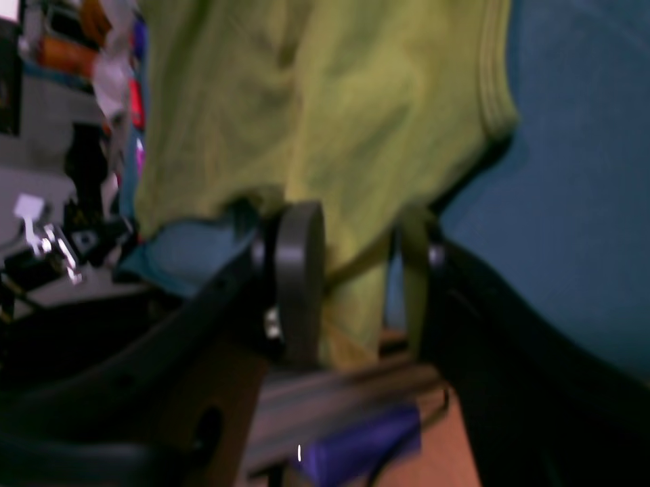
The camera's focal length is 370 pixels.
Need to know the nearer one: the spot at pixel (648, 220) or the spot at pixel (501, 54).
the spot at pixel (648, 220)
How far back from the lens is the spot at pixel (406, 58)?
14.2 centimetres
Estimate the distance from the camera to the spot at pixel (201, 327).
6.9 centimetres
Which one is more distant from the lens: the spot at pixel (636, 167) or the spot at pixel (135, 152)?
the spot at pixel (135, 152)
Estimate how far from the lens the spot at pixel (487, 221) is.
12.2 centimetres
